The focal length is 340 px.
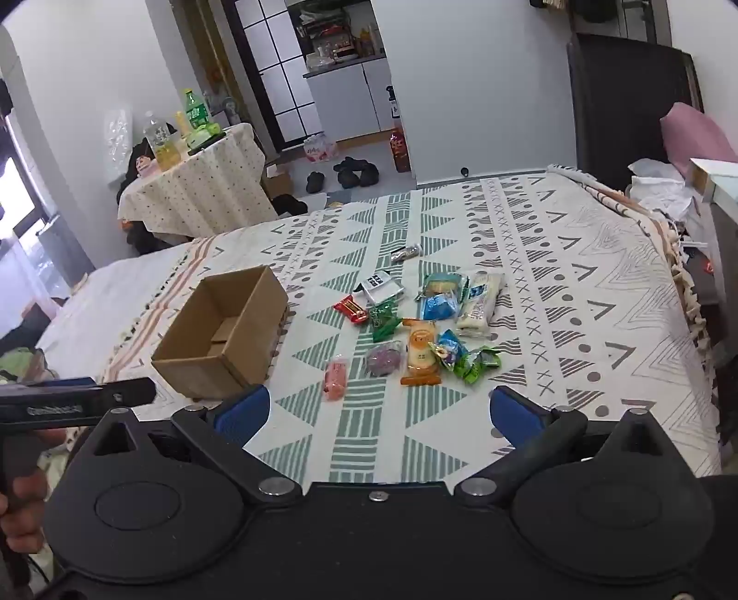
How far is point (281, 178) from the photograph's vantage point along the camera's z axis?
7.014 feet

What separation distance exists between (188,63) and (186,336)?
6.312 ft

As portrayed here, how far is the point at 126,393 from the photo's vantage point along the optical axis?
0.523 ft

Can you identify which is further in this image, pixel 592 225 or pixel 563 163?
pixel 563 163

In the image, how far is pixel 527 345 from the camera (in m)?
0.397

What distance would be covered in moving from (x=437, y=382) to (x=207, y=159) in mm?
988

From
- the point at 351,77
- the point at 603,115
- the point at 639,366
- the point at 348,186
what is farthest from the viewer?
the point at 351,77

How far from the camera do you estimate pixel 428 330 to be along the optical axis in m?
0.431

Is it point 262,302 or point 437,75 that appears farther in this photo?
point 437,75

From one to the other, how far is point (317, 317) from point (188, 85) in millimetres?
1848

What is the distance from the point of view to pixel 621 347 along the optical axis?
0.342 meters

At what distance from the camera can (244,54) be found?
8.224 ft

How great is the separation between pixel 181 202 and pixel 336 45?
7.706ft

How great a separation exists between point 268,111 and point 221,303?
3174mm

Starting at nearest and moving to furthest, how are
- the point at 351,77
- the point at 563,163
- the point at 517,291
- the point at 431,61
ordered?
the point at 517,291
the point at 431,61
the point at 563,163
the point at 351,77

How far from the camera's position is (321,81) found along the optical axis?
232.9cm

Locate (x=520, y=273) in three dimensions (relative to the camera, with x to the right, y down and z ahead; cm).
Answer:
(22.0, -4.7, 50.1)

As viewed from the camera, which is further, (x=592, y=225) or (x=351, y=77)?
(x=351, y=77)

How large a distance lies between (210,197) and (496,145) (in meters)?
1.337

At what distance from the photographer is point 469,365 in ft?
1.217

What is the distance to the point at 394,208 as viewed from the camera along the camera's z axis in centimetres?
75.8

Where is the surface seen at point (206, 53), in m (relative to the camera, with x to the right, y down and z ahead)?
(-1.655, -2.418, 2.356)

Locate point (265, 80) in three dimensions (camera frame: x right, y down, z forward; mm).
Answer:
(-1100, -2191, 2728)
